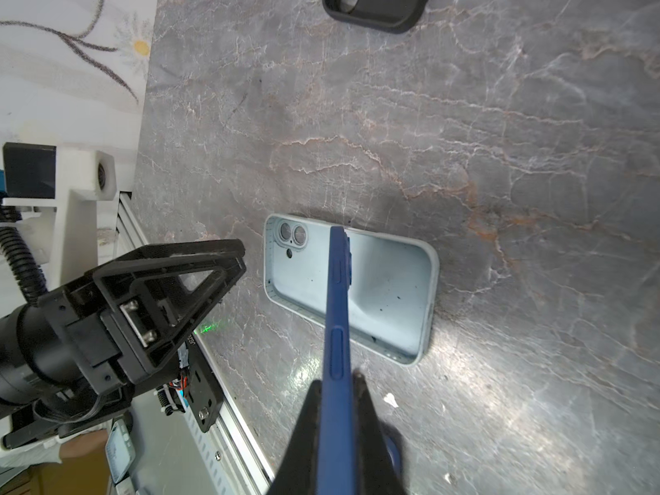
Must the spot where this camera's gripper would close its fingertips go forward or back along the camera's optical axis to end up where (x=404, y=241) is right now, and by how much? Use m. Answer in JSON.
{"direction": "forward", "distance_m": 0.078}

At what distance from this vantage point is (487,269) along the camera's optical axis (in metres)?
0.148

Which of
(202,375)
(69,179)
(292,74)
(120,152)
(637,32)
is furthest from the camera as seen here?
(120,152)

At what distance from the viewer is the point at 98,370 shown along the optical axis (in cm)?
17.0

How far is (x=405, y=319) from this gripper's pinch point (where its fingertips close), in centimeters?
9.7

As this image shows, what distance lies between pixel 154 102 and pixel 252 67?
245mm

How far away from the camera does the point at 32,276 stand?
173 millimetres

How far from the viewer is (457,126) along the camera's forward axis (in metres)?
0.150

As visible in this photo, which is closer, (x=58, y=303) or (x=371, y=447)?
(x=371, y=447)

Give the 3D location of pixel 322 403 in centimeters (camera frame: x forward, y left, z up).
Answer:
(7.6, 0.2, -3.9)

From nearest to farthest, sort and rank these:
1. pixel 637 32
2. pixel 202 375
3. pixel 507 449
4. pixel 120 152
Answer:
1. pixel 637 32
2. pixel 507 449
3. pixel 202 375
4. pixel 120 152

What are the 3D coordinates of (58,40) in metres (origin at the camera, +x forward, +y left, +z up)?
(0.375, 0.363, 0.260)

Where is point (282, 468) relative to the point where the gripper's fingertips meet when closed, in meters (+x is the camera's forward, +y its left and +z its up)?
(-0.032, 0.012, 0.001)

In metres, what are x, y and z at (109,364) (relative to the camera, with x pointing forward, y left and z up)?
(0.171, 0.130, -0.064)

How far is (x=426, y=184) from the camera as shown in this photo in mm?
164

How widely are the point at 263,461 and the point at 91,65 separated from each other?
1.785ft

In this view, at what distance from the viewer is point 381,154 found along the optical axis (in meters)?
0.181

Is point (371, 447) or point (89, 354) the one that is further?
point (89, 354)

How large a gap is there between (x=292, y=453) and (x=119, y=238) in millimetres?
635

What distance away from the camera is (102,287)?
16.3 cm

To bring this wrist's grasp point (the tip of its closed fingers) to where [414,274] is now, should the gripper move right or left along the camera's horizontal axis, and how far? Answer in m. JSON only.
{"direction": "right", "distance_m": 0.051}

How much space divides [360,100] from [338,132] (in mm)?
26

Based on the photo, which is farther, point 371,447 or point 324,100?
point 324,100

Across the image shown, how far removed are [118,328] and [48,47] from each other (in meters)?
0.436

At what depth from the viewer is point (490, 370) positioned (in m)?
0.151

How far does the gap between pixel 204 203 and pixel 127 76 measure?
0.281 m

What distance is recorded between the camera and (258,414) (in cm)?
30.1
